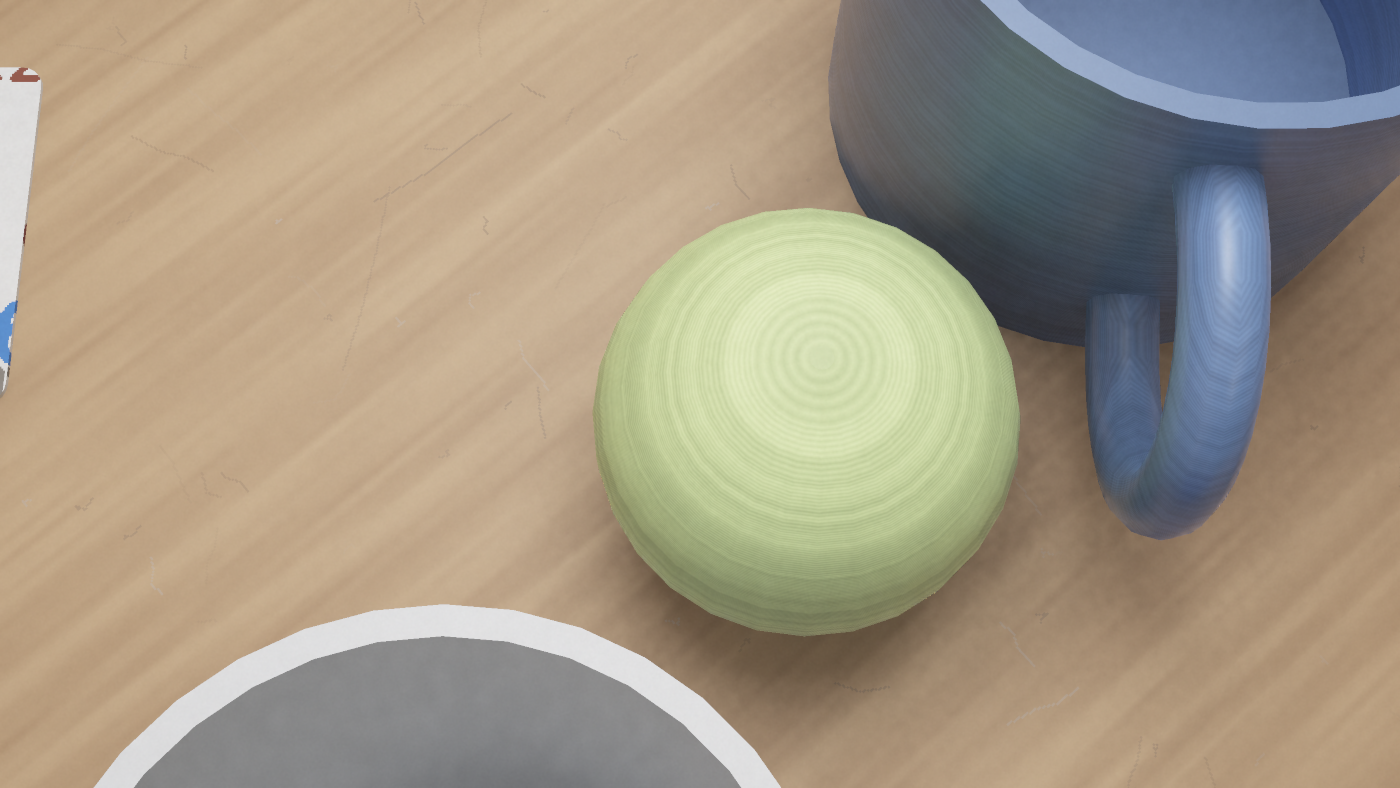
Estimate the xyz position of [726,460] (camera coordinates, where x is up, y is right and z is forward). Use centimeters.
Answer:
(-0.8, 0.3, 19.0)

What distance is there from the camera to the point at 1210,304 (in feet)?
0.588

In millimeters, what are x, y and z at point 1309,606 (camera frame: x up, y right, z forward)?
(-30, 86, 237)

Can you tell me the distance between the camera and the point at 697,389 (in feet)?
0.629

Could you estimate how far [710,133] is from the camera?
256mm

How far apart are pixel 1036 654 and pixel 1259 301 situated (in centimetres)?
7.3

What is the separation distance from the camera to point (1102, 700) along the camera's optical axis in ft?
0.763

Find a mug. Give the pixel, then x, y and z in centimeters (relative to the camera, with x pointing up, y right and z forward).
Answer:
(1105,182), at (2.5, 4.7, 19.5)

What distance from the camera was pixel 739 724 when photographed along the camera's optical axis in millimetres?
231

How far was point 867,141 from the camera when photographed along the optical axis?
235 mm

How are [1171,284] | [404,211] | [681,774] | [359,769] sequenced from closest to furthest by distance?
[681,774] < [359,769] < [1171,284] < [404,211]

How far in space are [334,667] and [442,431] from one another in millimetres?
86

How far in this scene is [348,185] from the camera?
0.831 ft

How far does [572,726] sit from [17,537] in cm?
10.2

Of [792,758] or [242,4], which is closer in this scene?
[792,758]

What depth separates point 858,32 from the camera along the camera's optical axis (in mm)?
222

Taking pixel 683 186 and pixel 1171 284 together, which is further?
pixel 683 186

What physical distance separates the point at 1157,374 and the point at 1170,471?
0.130ft
